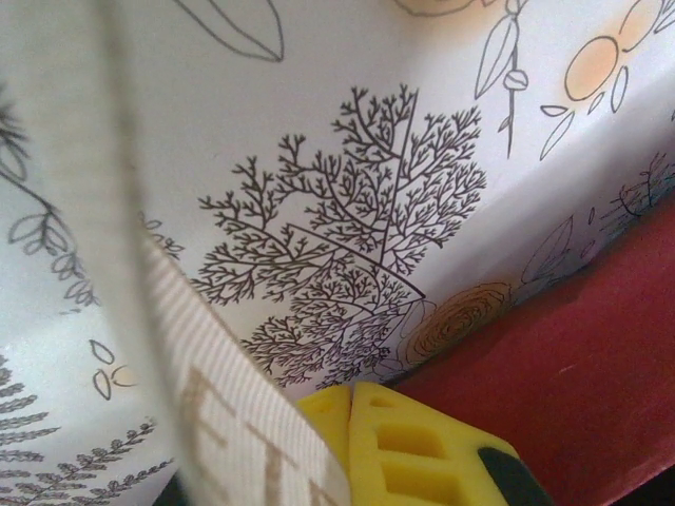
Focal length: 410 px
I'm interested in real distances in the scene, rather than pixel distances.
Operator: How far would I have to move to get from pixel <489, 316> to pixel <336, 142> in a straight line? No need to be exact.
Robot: 9 centimeters
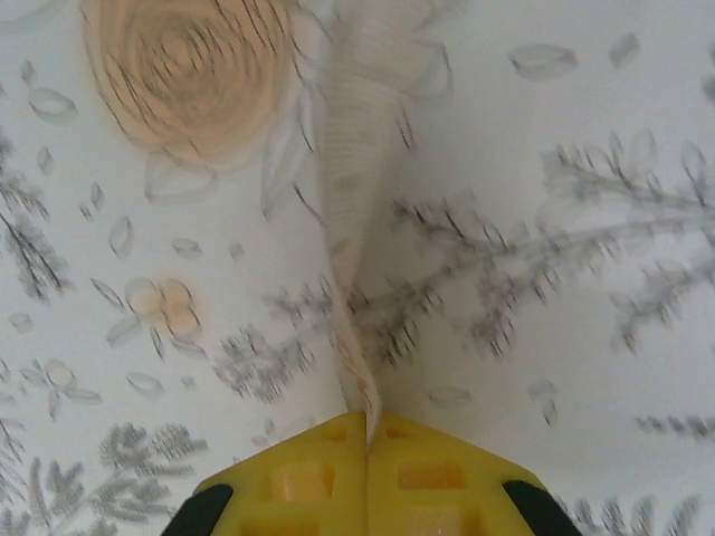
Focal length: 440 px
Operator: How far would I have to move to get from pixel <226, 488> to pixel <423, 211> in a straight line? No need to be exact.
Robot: 5 centimeters
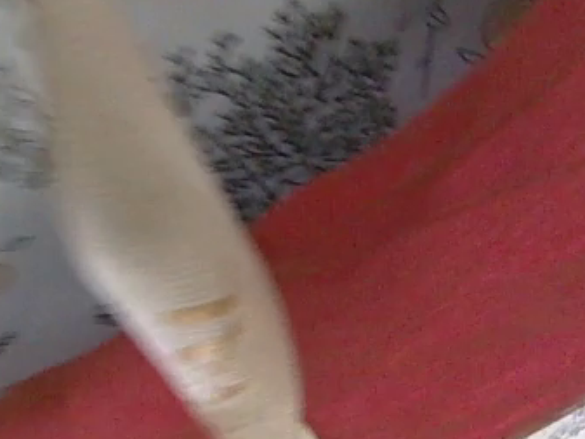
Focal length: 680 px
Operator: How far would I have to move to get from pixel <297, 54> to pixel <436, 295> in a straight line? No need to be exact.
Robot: 6 centimeters
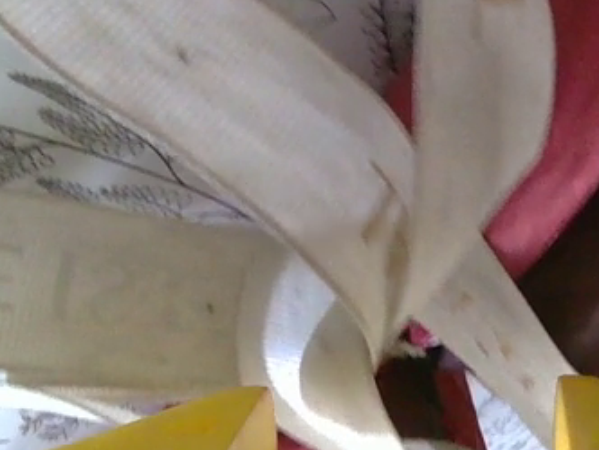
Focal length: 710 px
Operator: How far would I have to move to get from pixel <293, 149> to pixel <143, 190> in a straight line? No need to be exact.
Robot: 5 centimeters
